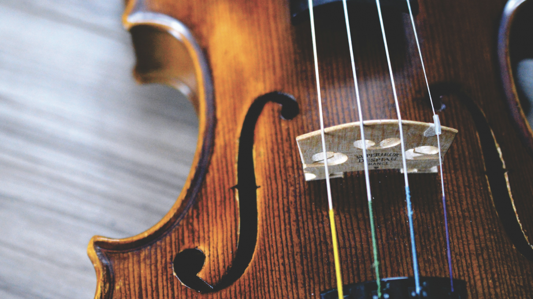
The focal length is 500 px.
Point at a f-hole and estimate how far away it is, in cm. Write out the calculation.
Pixel: (246, 203)
Edges: (204, 291), (278, 91)
Size in the image = sqrt((278 - 204)^2 + (291 - 91)^2) = 213 px
Physical size ≈ 6.5 cm
Distance from the camera = focal length * physical size / size in the image = 500 * 6.5 / 213 = 15.3 cm
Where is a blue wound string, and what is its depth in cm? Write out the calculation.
Pixel: (413, 239)
Edges: (406, 186), (418, 294)
Size in the image = sqrt((418 - 406)^2 + (294 - 186)^2) = 109 px
Physical size ≈ 2.9 cm
Distance from the camera = focal length * physical size / size in the image = 500 * 2.9 / 109 = 13.3 cm
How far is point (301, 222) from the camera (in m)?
0.15
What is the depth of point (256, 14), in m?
0.18
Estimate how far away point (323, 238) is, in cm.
14.4
